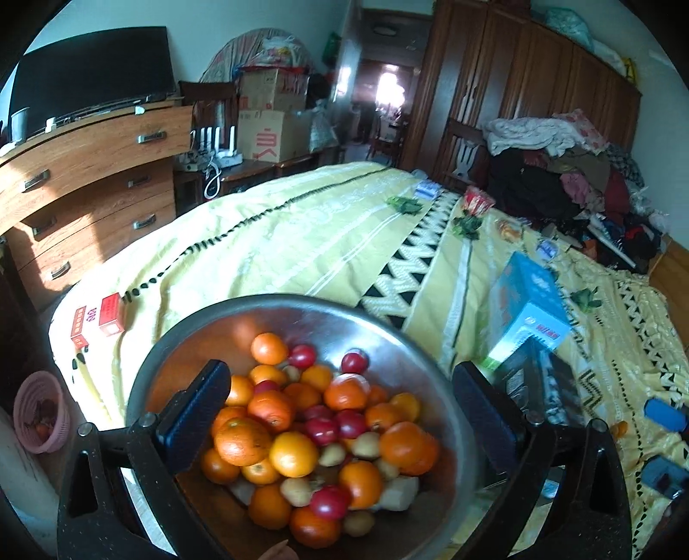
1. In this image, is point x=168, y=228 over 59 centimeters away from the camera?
No.
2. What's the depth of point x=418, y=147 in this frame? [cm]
Point x=418, y=147 sits 186 centimeters from the camera.
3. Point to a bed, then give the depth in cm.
x=302, y=241, 52 centimeters
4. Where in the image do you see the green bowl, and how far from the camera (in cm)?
There isn't a green bowl in this view.
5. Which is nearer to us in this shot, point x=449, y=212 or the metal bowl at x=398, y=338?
Looking at point x=449, y=212 and the metal bowl at x=398, y=338, what sits nearer the lens is the metal bowl at x=398, y=338.
